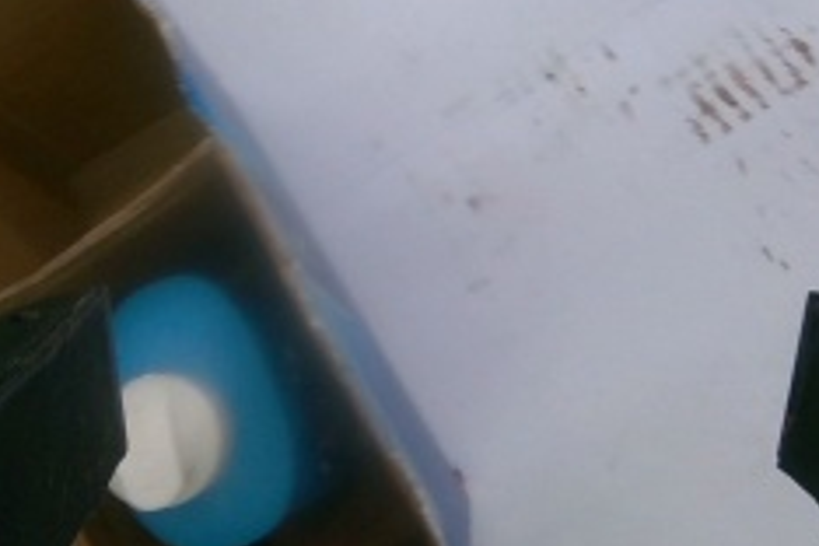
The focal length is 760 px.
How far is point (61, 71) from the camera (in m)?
0.314
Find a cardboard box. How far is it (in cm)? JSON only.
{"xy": [78, 176], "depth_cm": 39.3}
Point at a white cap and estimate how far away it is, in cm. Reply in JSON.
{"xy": [169, 467], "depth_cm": 17.7}
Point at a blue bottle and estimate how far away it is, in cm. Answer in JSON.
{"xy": [218, 470], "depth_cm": 19.8}
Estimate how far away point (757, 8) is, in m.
0.390
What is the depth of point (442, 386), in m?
0.377
